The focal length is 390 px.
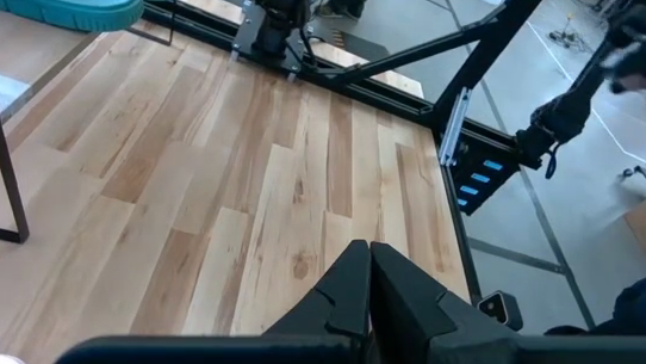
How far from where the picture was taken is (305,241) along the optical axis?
49.0cm

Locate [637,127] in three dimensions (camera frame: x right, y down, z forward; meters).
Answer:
(3.583, -0.628, 4.221)

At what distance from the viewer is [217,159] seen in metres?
0.52

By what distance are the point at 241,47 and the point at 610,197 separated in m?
3.19

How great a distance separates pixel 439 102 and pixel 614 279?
6.963 feet

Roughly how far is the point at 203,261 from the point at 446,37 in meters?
0.55

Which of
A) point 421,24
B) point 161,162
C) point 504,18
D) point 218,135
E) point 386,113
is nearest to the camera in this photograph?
point 161,162

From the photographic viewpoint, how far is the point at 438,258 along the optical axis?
558mm

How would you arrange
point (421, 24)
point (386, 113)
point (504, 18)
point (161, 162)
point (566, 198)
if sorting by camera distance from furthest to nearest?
point (421, 24) > point (566, 198) > point (386, 113) > point (504, 18) > point (161, 162)

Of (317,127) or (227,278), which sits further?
(317,127)

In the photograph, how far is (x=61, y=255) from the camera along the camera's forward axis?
36.9 cm

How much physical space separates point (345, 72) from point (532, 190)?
7.212 ft

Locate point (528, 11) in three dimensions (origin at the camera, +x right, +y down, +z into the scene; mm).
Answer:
(341, -283, 628)

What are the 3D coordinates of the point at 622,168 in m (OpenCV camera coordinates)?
(2.654, -0.118, 3.273)

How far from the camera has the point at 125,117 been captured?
511 mm

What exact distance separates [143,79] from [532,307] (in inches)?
72.96

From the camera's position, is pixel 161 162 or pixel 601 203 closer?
pixel 161 162

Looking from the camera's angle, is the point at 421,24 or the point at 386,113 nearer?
the point at 386,113

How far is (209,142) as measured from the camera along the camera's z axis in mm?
538

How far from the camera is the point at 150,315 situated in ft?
1.19

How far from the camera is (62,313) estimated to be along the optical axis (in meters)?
0.34

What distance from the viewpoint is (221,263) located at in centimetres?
42.6

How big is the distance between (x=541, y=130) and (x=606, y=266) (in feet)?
6.41
